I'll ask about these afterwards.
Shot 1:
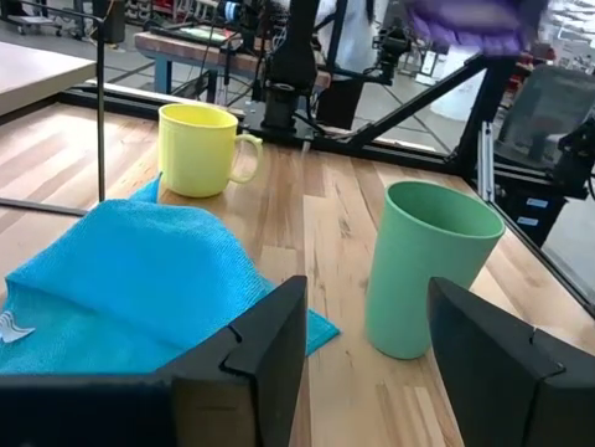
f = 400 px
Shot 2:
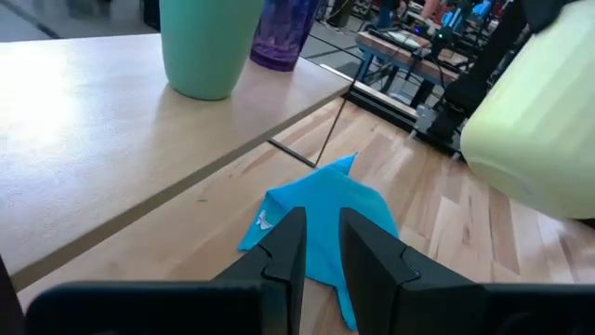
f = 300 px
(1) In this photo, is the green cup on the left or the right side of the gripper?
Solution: left
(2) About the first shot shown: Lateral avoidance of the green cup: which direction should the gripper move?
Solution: left
